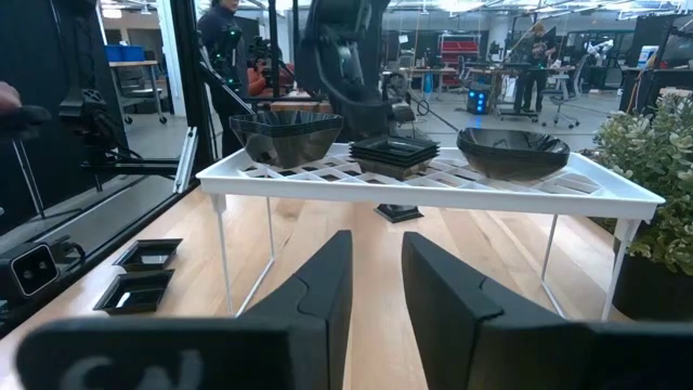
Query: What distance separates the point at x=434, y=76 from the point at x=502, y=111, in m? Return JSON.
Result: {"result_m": 0.9}
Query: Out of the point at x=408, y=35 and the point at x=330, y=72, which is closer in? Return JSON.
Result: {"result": "point at x=330, y=72"}
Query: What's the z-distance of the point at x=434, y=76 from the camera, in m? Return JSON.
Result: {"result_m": 3.9}
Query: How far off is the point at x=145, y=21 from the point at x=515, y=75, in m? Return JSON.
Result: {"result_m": 3.9}
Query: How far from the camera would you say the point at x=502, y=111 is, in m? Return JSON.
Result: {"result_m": 4.0}
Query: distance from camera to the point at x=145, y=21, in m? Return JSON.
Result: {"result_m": 3.5}
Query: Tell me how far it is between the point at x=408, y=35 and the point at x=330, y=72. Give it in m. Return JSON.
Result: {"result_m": 3.8}
